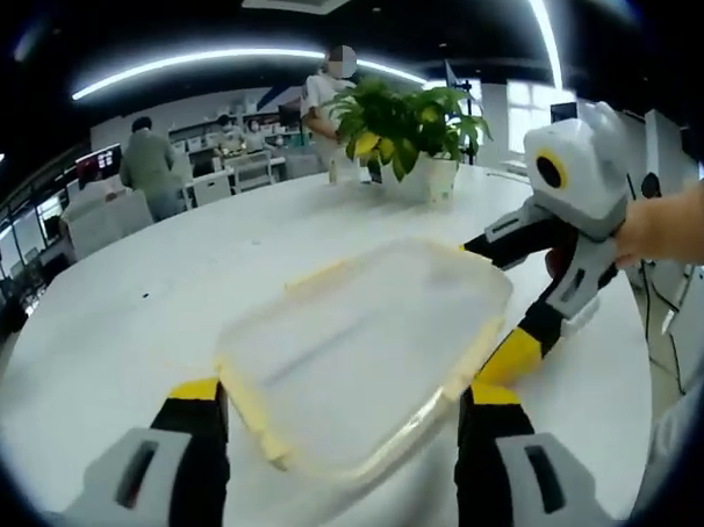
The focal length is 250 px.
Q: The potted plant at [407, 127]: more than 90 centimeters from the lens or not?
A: no
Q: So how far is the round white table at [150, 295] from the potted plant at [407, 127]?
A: 55.0 centimeters
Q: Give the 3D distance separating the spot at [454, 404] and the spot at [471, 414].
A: Just about 7.3 centimeters.
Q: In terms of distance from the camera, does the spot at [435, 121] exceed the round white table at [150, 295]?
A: yes
